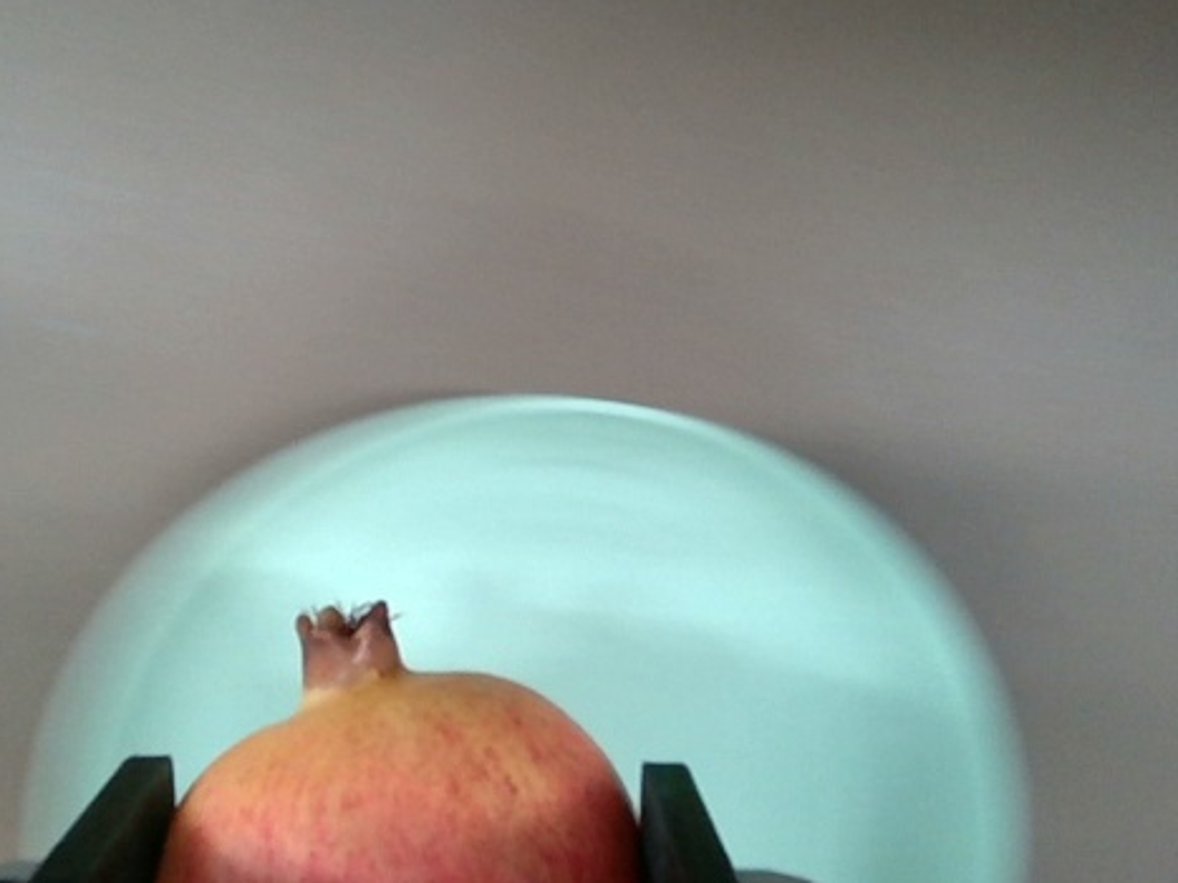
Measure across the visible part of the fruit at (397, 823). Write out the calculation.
True span ≈ 6.6 cm
Opposite edges: (175, 823), (634, 823)
Span in pixels = 634 - 175 = 459 px
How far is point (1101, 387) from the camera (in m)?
0.241
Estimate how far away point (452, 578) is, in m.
0.236
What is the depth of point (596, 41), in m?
0.230
